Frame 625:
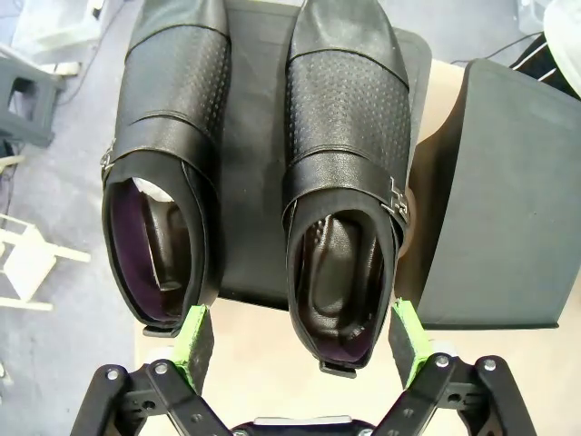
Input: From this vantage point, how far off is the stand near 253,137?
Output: Approx. 0.248 metres
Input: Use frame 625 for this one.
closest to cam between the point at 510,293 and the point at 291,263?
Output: The point at 291,263
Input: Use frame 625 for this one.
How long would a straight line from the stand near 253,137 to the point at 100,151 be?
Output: Approx. 1.259 metres
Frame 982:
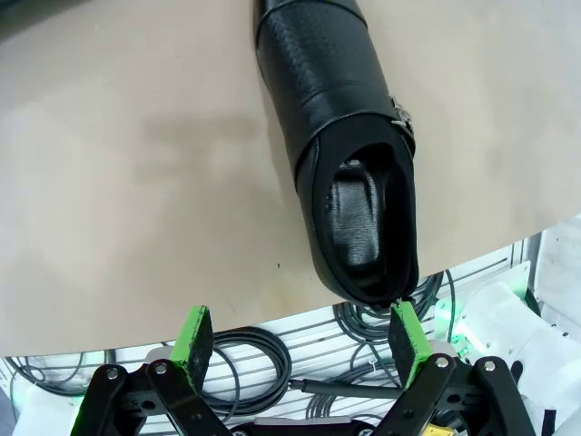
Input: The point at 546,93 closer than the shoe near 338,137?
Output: No
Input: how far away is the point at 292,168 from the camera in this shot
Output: Approx. 0.194 metres
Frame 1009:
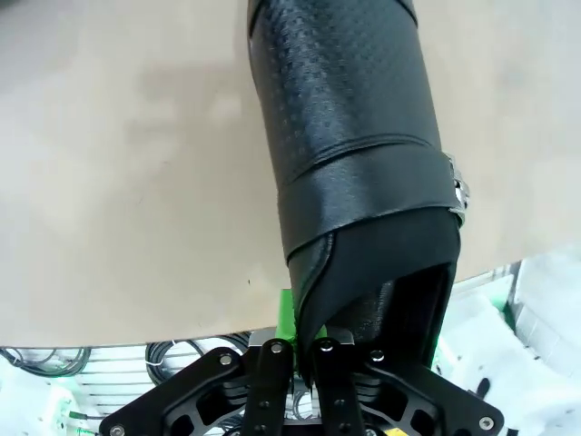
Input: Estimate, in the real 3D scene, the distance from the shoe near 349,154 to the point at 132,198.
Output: Approx. 0.176 metres
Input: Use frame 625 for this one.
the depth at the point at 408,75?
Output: Approx. 0.227 metres
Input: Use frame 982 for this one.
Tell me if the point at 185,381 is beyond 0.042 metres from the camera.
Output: Yes
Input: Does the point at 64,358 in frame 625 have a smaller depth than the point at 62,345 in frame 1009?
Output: No
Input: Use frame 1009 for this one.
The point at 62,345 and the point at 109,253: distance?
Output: Approx. 0.134 metres
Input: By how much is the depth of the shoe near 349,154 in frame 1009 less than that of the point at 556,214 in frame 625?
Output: 0.151 metres
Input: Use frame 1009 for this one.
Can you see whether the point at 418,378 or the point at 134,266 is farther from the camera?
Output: The point at 134,266
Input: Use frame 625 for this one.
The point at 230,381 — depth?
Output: Approx. 0.355 metres
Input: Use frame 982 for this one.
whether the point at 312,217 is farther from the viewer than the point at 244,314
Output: No
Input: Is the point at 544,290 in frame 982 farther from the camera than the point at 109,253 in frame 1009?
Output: Yes
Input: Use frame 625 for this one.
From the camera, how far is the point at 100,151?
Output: Approx. 1.212 metres
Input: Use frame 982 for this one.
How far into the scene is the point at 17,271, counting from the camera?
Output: Approx. 0.229 metres
